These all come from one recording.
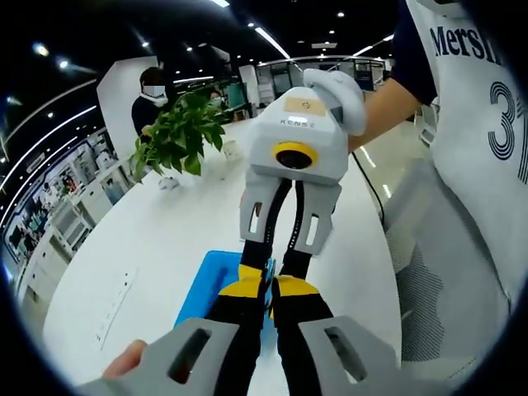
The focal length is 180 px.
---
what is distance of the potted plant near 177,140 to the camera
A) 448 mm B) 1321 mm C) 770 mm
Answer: A)
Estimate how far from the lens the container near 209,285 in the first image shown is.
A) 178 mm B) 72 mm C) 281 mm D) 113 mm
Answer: C)
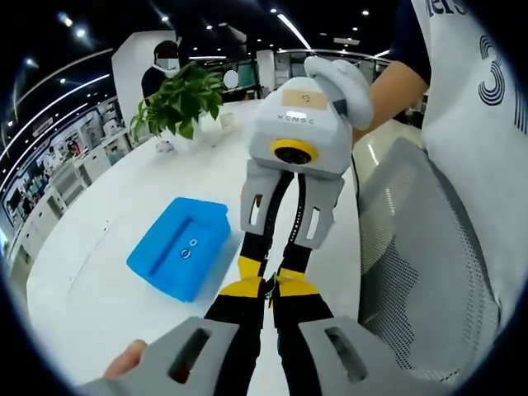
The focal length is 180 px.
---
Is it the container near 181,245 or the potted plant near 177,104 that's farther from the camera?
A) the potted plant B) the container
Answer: A)
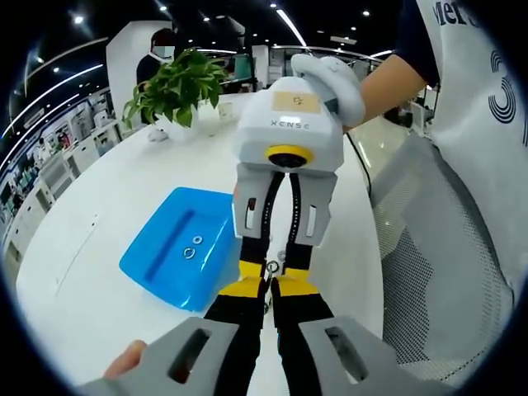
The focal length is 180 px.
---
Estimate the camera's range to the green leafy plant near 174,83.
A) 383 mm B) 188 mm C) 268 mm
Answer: A)
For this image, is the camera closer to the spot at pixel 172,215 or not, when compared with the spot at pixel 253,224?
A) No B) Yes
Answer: A)
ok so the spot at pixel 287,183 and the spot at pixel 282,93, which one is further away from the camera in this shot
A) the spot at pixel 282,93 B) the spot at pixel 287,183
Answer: B)
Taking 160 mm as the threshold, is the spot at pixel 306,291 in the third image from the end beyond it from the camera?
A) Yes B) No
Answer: B)
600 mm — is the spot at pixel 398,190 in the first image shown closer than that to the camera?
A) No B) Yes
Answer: B)
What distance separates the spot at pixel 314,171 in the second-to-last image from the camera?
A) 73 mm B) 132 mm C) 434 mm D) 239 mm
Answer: B)
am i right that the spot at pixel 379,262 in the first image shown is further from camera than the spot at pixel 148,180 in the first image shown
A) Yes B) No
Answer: B)
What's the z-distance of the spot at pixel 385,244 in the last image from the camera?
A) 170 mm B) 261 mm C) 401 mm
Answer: B)
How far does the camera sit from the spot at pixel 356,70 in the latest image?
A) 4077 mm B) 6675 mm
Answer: A)
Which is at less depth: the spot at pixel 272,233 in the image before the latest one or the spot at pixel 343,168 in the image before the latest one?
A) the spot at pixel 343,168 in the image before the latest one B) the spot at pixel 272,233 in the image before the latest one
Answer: A)
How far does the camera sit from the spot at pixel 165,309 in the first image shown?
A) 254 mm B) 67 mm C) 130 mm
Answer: A)
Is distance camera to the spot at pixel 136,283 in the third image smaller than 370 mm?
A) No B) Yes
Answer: B)
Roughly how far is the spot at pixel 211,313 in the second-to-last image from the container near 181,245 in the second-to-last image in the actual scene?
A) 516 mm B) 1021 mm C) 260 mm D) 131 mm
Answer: C)
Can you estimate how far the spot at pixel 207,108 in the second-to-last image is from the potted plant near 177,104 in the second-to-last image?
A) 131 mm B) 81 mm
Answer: A)
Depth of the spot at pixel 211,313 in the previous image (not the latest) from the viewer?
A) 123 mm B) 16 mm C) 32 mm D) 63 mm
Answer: D)
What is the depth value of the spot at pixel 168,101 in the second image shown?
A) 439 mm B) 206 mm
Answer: A)
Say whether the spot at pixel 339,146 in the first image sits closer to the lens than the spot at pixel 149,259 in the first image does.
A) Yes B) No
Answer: A)
